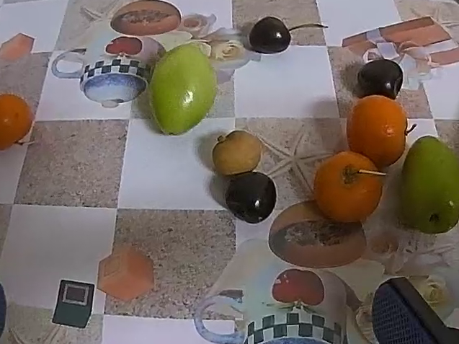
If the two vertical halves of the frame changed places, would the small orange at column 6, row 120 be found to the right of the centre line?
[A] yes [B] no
A
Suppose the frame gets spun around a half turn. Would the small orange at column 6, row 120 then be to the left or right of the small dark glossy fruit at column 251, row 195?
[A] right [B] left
A
